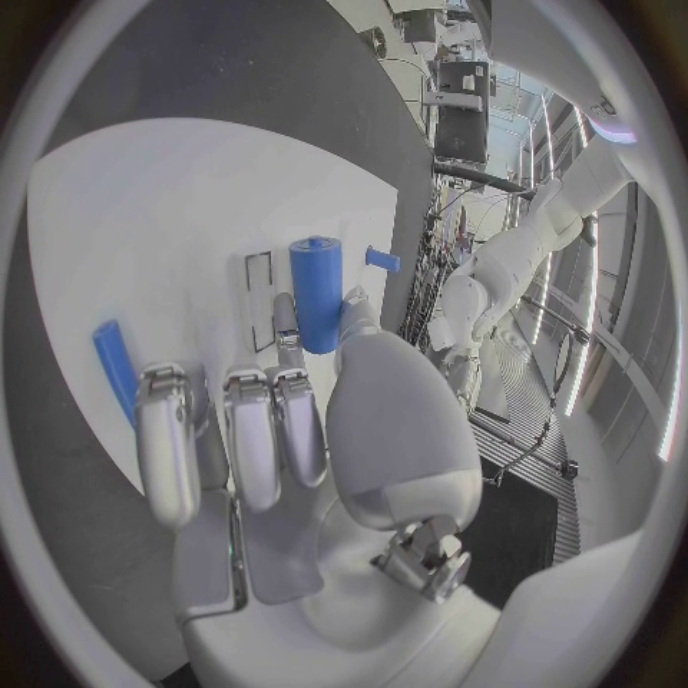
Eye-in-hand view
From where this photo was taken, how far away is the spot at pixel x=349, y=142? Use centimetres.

I'd estimate 16.0 centimetres.

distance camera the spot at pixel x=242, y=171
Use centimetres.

I'd say 9.2 centimetres.

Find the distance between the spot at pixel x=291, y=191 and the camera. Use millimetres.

Roughly 128 millimetres from the viewpoint.

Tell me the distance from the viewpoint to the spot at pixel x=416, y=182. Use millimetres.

Maybe 357 millimetres.

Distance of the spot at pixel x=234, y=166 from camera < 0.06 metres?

nope

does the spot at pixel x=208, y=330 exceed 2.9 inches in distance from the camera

yep

